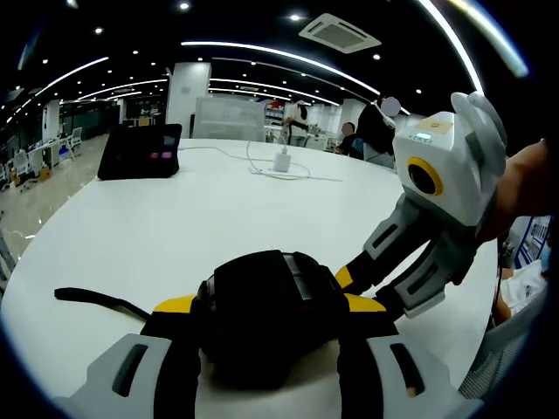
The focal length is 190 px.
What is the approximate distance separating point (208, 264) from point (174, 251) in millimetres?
46

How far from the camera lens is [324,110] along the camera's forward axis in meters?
5.290

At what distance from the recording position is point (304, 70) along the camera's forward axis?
373.9 centimetres

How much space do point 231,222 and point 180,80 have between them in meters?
4.950

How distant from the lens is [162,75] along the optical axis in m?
3.182

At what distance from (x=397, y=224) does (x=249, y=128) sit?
3.767 feet

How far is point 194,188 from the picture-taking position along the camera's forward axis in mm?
350

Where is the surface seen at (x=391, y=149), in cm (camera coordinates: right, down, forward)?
(97.1, -53.0, 126.0)

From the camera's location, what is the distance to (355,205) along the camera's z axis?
1.354 feet

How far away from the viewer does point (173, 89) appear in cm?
327.6

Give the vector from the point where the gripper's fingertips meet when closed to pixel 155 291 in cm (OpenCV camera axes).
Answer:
(-11.8, 1.6, 2.3)

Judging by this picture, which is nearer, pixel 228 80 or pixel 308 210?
pixel 308 210

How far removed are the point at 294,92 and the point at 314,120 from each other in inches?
44.42

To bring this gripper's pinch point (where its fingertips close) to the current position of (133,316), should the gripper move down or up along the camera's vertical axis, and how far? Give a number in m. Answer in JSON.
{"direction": "down", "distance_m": 0.031}

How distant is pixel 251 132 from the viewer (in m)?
1.111

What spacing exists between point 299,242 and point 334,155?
103.5 cm

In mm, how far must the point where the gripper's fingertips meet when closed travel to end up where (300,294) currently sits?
45

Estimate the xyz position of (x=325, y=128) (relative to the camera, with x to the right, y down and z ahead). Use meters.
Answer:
(1.602, -2.710, 5.360)

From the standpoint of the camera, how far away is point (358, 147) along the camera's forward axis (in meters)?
1.381

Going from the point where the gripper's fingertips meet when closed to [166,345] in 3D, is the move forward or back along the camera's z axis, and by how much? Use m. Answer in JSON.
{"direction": "back", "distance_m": 0.064}

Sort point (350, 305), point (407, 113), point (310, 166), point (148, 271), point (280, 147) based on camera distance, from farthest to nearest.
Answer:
point (407, 113) → point (280, 147) → point (310, 166) → point (148, 271) → point (350, 305)

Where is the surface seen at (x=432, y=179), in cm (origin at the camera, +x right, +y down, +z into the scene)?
(8.9, -1.9, 7.5)

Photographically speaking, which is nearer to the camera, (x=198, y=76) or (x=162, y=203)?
(x=162, y=203)

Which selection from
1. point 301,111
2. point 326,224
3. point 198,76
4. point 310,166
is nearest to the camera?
point 326,224

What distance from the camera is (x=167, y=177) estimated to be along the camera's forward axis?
0.376 m

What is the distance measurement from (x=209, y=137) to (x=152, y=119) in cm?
444.7
